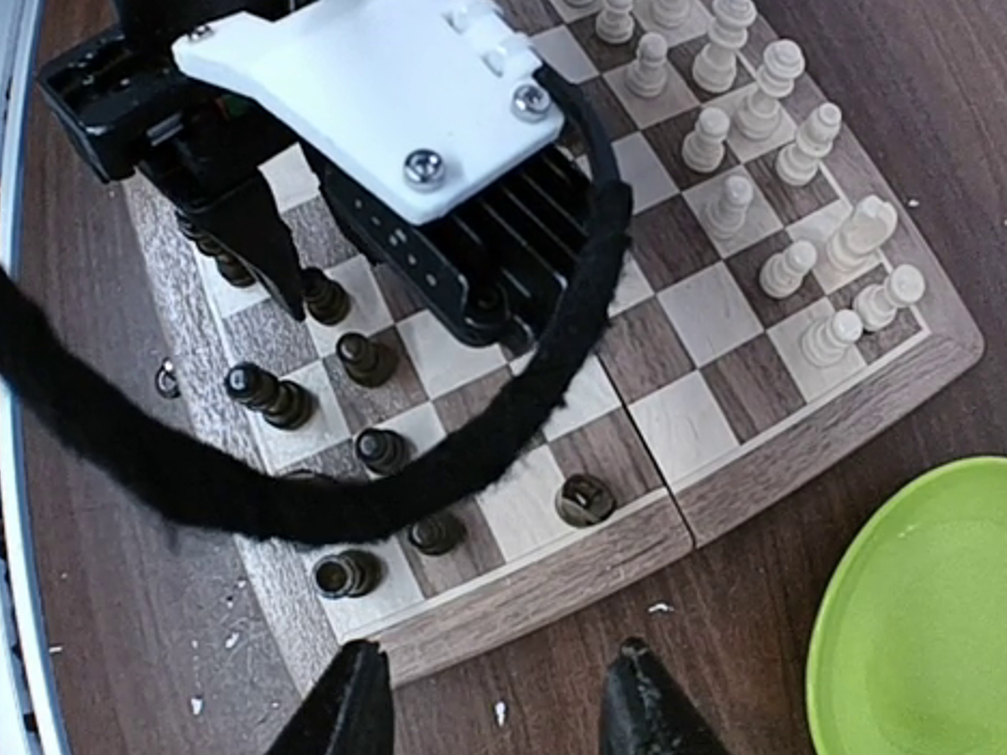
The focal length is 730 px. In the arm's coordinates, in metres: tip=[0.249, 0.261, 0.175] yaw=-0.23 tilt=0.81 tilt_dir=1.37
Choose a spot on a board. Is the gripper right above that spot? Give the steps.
Board: pixel (696, 424)
Spot straight below the gripper: (506, 613)
Offset right in the picture: about 0.066 m
Offset up in the picture: about 0.060 m
Picture right, in the arm's axes = (cos(yaw), sin(yaw)) = (cos(-0.23), sin(-0.23)) = (0.974, -0.228)
Picture up, in the arm's axes = (-sin(yaw), cos(yaw)) = (0.228, 0.974)
Move = offset right * picture right + offset up * picture up = 0.066 * (0.974, -0.228) + 0.060 * (0.228, 0.974) = (0.078, 0.043) m
New position = tip + move = (0.249, 0.261) + (0.078, 0.043) = (0.327, 0.304) m
Distance to move = sqrt(0.078^2 + 0.043^2) = 0.089 m
Lined up (within 0.02 m)? 0.089 >= 0.02, so no
